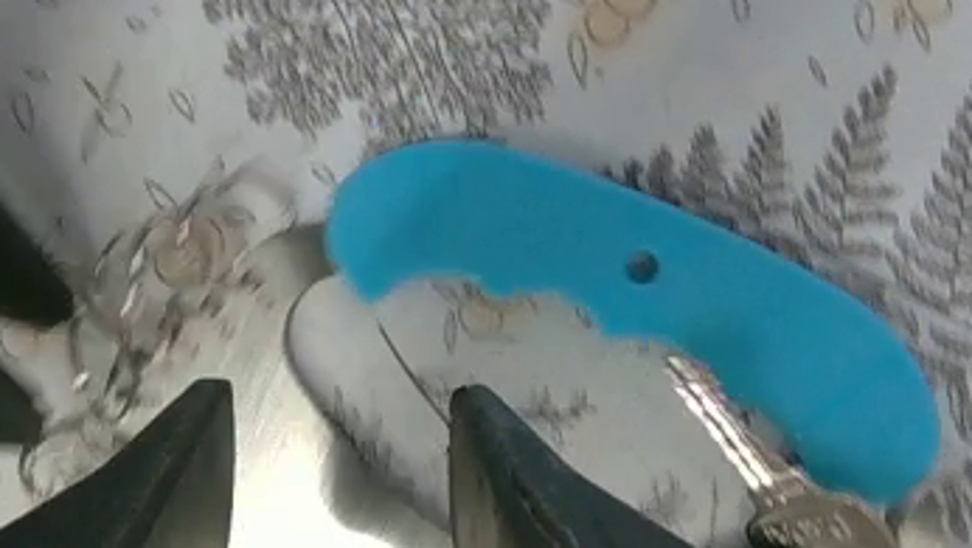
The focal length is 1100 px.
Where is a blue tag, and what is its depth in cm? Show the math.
Pixel: (493, 217)
Edge pixels: (345, 182), (936, 422)
Size in pixels = √((936 - 345)² + (422 - 182)²) = 638 px
Actual size ≈ 11.4 cm
Distance = focal length · actual size / size in pixels = 1100 · 11.4 / 638 = 19.7 cm
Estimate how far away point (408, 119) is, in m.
0.214
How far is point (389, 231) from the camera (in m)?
0.213
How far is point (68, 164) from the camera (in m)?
0.229
